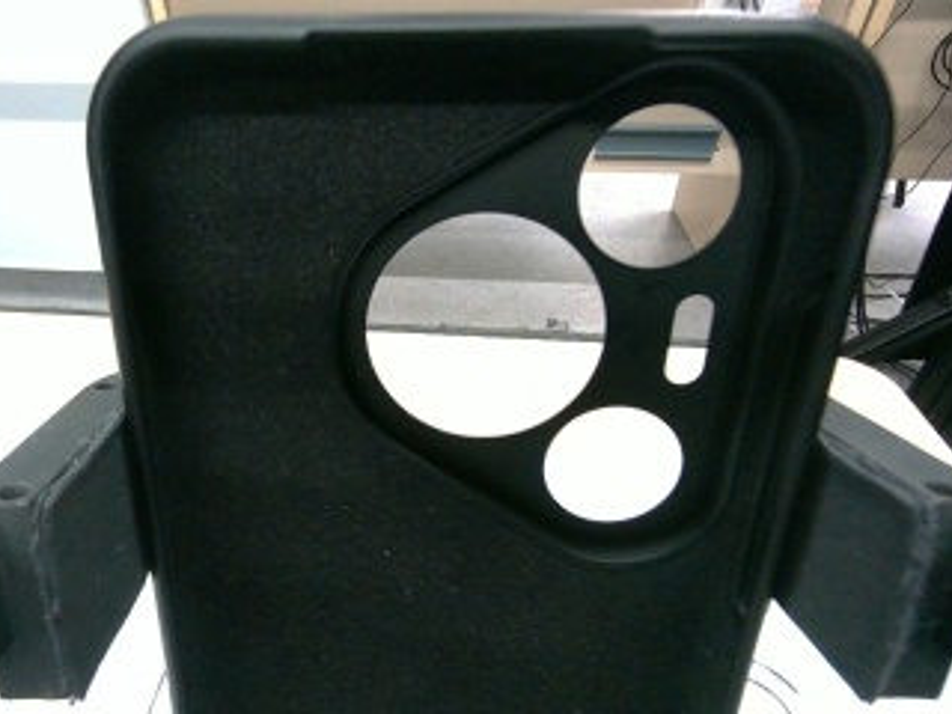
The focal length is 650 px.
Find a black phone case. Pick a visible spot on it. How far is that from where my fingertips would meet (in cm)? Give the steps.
Where the fingertips would meet: pixel (433, 394), depth: about 11.2 cm
Black phone case: pixel (385, 581), depth: about 8.2 cm
Forward = object depth - fingertip depth = 8.2 - 11.2 = -3.0 cm
Right of the fingertips: about -0.8 cm
Down from the fingertips: about 2.2 cm
Total distance = sqrt(forward^2 + right^2 + down^2) = sqrt((-3.0)^2 + (-0.8)^2 + 2.2^2) = 3.8 cm
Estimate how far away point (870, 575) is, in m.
0.067
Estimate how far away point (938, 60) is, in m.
1.035
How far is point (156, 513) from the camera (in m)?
0.080
